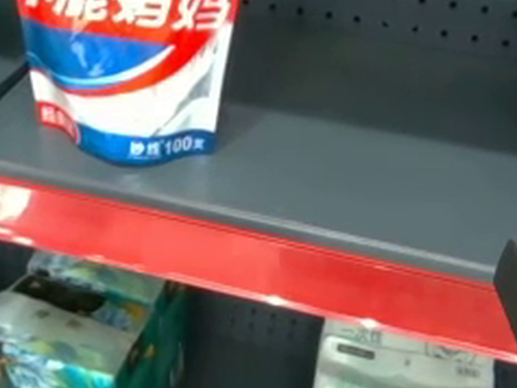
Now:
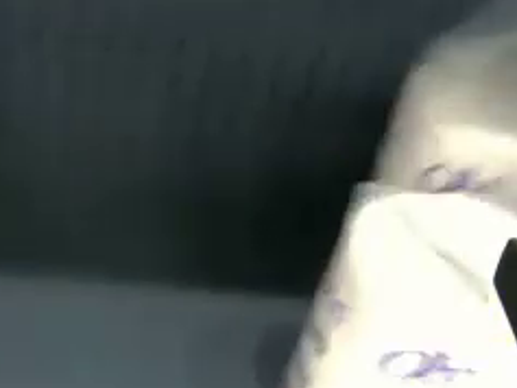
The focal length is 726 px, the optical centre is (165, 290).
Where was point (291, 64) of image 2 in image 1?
out of view
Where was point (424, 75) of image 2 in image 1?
out of view
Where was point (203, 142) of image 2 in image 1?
out of view
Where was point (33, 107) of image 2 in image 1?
[382, 18]
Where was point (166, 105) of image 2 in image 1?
[511, 19]
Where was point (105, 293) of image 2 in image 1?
[453, 150]
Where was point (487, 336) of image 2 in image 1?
out of view
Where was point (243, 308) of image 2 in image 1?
out of view
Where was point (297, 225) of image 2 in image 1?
out of view
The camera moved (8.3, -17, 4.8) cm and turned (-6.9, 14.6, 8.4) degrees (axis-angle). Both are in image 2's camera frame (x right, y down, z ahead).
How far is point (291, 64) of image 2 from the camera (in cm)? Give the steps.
In image 1: out of view, so can't triangulate
Depth by eye: about 49.2 cm
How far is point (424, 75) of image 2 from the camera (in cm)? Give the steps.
In image 1: out of view, so can't triangulate
Depth by eye: about 36.5 cm
